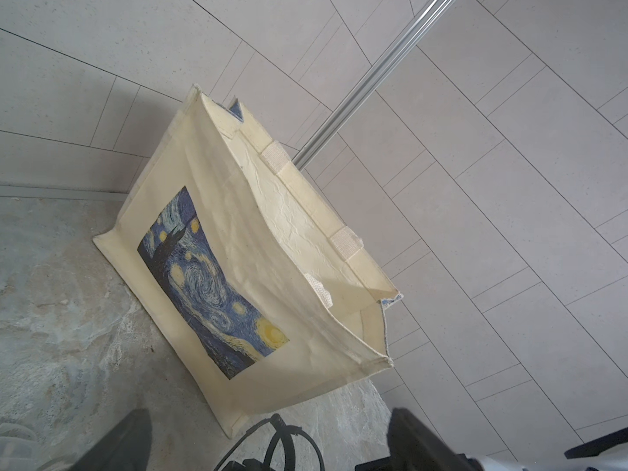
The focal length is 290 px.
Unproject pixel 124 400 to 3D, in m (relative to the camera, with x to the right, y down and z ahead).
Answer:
(-0.231, 0.189, 0.318)

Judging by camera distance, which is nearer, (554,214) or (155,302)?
(155,302)

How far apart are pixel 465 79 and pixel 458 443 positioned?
79.3cm

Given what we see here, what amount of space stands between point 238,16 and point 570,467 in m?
0.603

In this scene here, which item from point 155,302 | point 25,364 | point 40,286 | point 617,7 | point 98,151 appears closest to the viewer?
point 25,364

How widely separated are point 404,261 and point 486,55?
0.450 meters

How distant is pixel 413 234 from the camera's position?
0.775 m

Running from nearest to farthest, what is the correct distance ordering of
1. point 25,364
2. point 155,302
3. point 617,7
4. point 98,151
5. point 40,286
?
point 25,364 → point 40,286 → point 155,302 → point 98,151 → point 617,7

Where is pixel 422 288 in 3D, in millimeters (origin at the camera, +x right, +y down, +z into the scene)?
(263, 127, 774)

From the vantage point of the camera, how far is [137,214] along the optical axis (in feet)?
1.283

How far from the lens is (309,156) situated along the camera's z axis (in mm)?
873

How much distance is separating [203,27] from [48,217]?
346 mm

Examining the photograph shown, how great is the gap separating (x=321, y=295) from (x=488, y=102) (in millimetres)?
631

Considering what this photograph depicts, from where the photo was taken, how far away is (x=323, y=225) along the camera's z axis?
42.6 cm

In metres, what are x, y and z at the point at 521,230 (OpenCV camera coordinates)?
(0.427, -0.006, 0.687)

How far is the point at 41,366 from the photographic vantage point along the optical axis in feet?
0.899

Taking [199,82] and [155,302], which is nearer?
[155,302]

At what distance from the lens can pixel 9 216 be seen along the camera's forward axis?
338 millimetres

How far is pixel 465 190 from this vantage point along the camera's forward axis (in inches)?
28.58

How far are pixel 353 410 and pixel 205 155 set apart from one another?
58.3cm

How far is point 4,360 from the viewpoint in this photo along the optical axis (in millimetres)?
254

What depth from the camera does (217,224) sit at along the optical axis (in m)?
0.318

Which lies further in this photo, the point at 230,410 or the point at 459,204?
the point at 459,204
